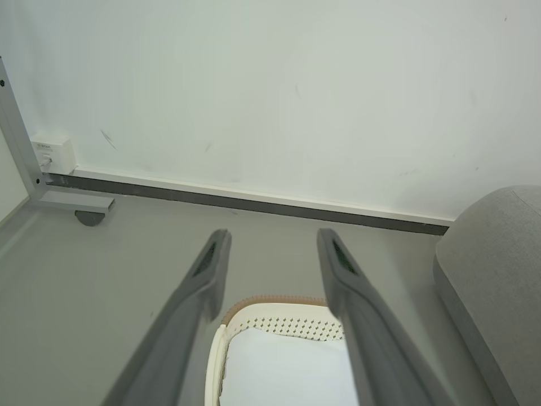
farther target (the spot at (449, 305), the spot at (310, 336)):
The spot at (449, 305)
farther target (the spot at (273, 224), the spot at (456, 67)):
The spot at (273, 224)
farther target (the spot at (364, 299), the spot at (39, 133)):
The spot at (39, 133)
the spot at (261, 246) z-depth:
75.1 cm
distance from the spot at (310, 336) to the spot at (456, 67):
67.2 cm
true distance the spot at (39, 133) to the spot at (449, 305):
111.2 cm
